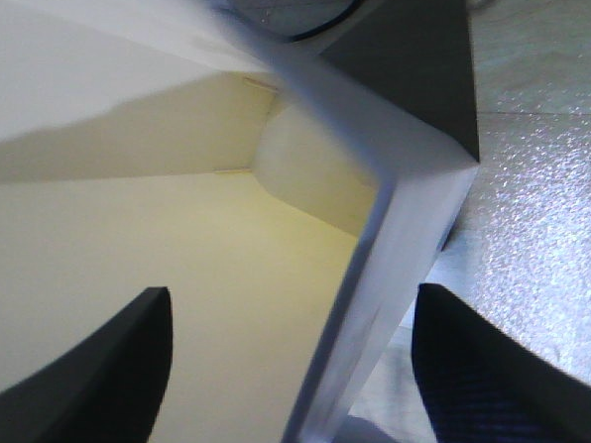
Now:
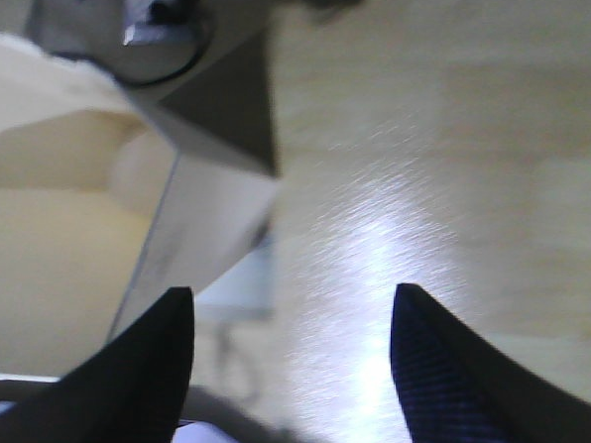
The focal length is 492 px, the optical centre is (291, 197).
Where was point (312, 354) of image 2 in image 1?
hidden
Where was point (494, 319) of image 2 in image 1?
out of view
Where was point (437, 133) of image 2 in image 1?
out of view
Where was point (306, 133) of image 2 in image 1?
[522, 92]
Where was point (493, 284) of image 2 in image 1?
out of view
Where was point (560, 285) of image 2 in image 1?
out of view
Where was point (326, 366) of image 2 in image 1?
hidden
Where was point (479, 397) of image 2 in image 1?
on the gripper
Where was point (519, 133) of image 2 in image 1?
out of view
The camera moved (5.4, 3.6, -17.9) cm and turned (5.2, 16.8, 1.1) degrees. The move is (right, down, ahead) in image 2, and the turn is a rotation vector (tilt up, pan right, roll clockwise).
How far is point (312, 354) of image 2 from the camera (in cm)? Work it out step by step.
In image 1: hidden, so can't triangulate
Depth by eye ~ 72.1 cm
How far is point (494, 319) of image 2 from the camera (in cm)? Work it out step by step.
In image 1: out of view, so can't triangulate
Depth by eye ~ 66.5 cm
